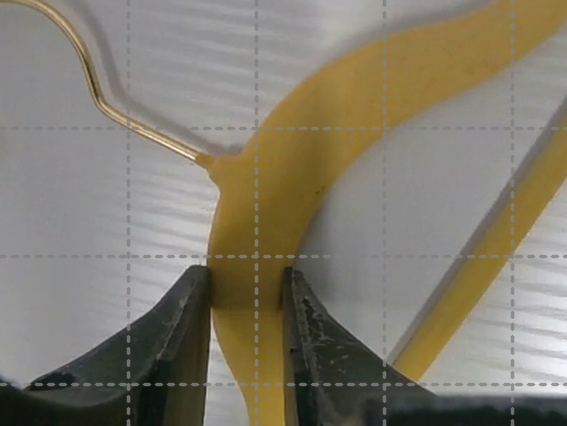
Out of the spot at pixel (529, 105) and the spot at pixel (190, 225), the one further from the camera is the spot at pixel (190, 225).
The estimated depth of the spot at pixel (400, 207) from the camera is 137 millimetres.
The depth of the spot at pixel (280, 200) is 141 millimetres.
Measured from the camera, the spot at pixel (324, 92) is 131 millimetres away.
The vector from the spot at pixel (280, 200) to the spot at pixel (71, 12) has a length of 71 millimetres.
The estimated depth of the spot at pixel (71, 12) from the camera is 137 millimetres.
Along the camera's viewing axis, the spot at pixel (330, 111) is 132 millimetres out.
